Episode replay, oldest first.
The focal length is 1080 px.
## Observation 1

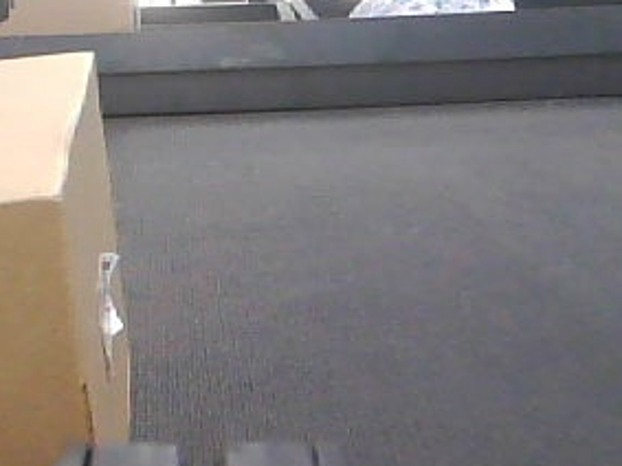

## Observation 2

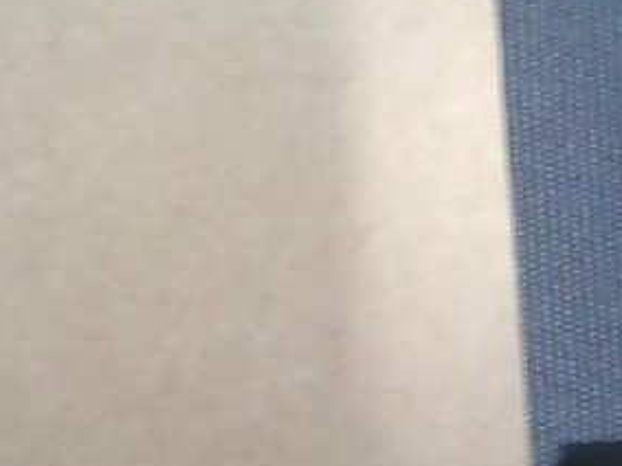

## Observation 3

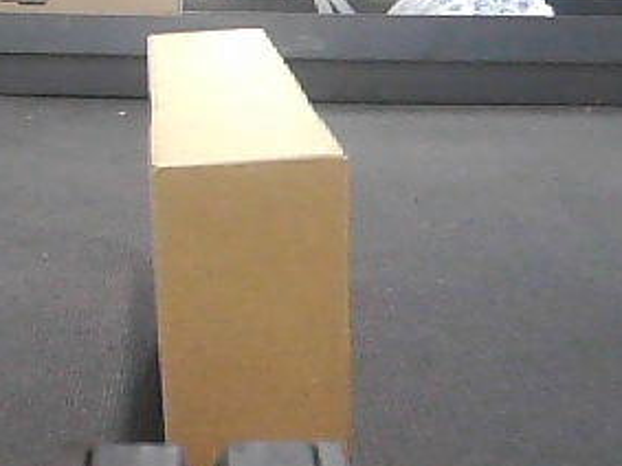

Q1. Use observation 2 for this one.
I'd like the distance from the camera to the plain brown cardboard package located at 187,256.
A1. 3.5 in

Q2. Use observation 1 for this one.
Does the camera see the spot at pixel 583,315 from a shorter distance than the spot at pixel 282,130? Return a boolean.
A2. True

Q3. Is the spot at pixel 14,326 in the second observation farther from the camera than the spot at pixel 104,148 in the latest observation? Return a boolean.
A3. False

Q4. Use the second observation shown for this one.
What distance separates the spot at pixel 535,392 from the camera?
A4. 9.6 in

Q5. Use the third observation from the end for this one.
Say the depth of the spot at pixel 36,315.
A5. 11.3 in

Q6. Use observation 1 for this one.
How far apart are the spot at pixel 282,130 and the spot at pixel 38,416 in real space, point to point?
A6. 26.0 in

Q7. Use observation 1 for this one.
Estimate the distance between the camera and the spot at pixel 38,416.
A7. 11.6 in

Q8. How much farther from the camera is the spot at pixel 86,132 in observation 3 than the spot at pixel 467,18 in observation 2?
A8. 31.2 in

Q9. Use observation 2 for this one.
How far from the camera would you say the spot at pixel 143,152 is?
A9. 3.5 in

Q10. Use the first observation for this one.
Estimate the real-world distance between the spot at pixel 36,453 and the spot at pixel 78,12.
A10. 30.3 in

